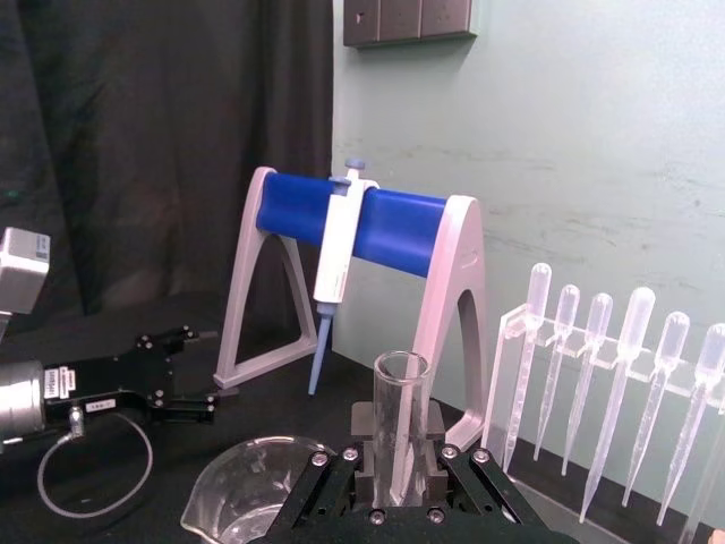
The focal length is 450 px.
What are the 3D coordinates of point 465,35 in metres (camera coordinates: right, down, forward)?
(0.169, -0.388, 0.725)

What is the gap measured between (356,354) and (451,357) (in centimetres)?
28.0

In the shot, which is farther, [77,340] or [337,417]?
[77,340]

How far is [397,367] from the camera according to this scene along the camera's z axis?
0.478ft

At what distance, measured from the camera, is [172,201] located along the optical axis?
2.693 ft

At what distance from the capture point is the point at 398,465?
141 mm

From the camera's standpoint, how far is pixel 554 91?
67.3 centimetres

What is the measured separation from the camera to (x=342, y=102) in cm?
92.8

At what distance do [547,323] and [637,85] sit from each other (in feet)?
1.49

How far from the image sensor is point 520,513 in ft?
0.38

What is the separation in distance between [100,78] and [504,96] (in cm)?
63.9

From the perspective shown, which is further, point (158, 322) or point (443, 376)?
point (443, 376)

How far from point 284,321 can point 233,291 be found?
0.49m

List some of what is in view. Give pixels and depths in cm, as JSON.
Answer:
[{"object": "tube", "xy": [400, 397], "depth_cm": 13.8}]

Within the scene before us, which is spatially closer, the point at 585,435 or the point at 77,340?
the point at 77,340

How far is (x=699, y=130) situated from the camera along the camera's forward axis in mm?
575

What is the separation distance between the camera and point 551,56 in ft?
2.18

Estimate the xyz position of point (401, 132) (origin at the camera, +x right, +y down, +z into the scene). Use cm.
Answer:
(7.7, -27.2, 85.9)
